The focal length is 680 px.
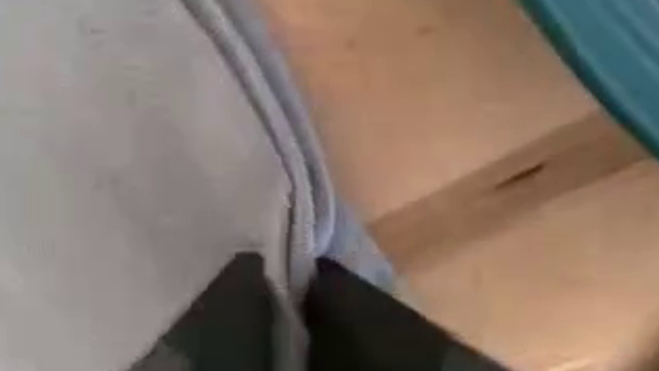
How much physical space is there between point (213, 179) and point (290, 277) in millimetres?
19

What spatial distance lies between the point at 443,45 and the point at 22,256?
7.7cm

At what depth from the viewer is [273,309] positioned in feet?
0.315

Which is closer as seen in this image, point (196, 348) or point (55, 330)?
point (196, 348)

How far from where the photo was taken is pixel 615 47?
9.6 cm

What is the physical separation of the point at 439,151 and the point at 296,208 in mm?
25

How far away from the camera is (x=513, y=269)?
121mm

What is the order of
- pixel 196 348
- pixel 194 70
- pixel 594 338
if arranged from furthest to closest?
pixel 594 338 > pixel 194 70 > pixel 196 348

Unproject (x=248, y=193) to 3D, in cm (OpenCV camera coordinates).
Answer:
(-1.2, 0.1, 10.2)

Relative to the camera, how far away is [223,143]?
3.92 inches

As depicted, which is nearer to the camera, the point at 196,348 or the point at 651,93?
the point at 196,348

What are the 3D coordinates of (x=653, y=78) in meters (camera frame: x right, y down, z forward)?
(0.043, -0.015, 0.099)

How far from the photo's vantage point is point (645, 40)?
0.101m

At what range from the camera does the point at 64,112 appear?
0.318 ft

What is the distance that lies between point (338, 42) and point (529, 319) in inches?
2.35

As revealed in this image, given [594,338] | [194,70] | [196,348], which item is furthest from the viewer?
[594,338]

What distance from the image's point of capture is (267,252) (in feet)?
0.337

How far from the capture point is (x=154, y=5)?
0.094m

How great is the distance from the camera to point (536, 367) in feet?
0.416

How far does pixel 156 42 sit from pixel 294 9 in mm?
21

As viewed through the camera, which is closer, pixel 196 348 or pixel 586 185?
pixel 196 348

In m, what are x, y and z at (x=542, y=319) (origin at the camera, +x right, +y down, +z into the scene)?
(0.036, 0.023, 0.125)

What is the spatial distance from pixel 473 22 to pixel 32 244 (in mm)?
78
